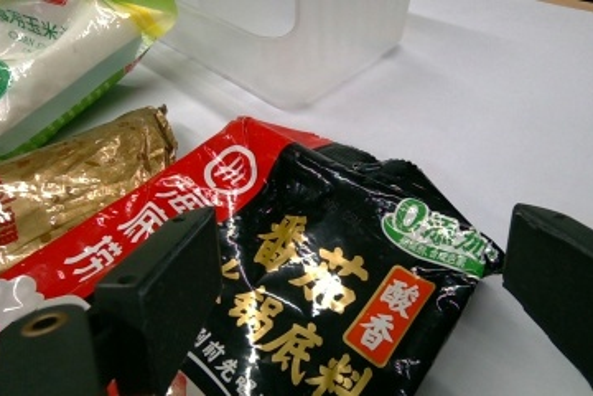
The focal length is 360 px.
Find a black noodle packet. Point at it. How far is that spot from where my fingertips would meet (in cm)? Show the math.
Where the fingertips would meet: at (358, 218), depth: about 11.2 cm
Black noodle packet: at (356, 258), depth: about 12.9 cm
Forward = object depth - fingertip depth = 12.9 - 11.2 = 1.7 cm
Right of the fingertips: about 0.1 cm
Down from the fingertips: about 1.5 cm
Total distance = sqrt(forward^2 + right^2 + down^2) = sqrt(1.7^2 + 0.1^2 + 1.5^2) = 2.3 cm
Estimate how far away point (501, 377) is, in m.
0.131
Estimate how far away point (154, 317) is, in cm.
6.5
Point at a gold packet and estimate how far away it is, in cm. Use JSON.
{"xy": [50, 185], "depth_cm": 16.7}
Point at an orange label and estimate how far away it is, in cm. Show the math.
Location: (373, 335)
Edges: (361, 354), (413, 275)
Apparent size = sqrt((413 - 361)^2 + (354 - 275)^2) = 95 px
Real size: about 3.1 cm
Depth = focal length * real size / apparent size = 360 * 3.1 / 95 = 11.7 cm
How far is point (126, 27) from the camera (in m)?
0.215
